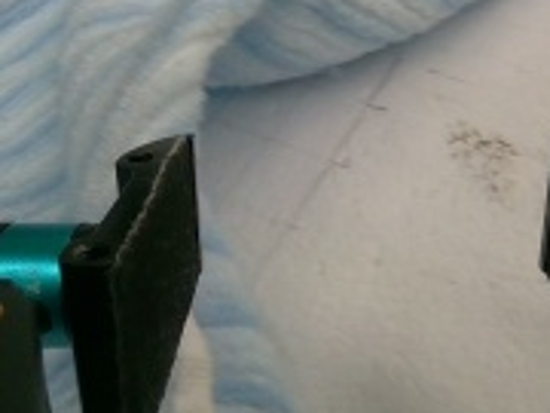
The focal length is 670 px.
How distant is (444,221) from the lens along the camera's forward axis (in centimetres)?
16.4

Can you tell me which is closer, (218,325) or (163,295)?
(163,295)

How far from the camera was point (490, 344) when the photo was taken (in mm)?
144

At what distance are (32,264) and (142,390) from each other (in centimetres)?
1.9

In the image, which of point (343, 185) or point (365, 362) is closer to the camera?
point (365, 362)

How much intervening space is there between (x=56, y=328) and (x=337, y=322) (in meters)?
0.087

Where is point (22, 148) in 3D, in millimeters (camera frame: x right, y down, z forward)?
(-70, -16, 188)

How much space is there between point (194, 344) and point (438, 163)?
85mm

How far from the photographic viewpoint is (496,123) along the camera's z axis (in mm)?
182

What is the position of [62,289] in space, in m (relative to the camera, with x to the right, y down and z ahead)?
(-0.022, 0.008, 0.070)

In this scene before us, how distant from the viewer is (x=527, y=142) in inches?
6.93

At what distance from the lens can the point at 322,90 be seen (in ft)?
0.651

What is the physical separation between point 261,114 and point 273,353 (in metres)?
0.076

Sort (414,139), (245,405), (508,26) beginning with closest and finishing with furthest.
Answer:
(245,405) < (414,139) < (508,26)

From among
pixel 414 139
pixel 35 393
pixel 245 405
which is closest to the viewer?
pixel 35 393

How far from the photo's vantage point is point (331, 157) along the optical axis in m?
0.182

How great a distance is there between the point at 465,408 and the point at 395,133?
78 mm

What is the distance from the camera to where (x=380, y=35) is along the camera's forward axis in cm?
19.3

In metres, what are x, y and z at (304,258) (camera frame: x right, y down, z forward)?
(0.007, 0.012, 0.163)

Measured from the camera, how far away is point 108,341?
7.0cm

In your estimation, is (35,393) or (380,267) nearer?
(35,393)

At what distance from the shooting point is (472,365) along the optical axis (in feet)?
0.466
